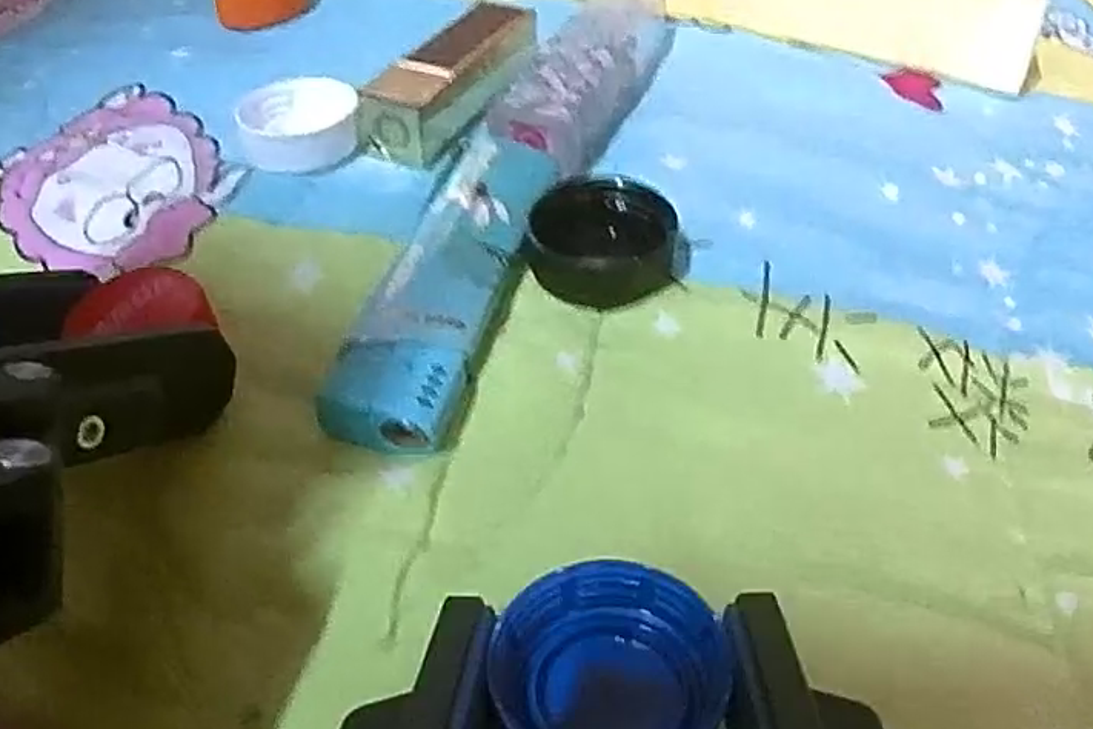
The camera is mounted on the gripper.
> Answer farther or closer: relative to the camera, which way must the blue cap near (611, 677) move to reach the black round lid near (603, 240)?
farther
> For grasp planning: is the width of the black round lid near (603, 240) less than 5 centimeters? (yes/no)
yes
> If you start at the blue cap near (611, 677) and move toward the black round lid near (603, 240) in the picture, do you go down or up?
up
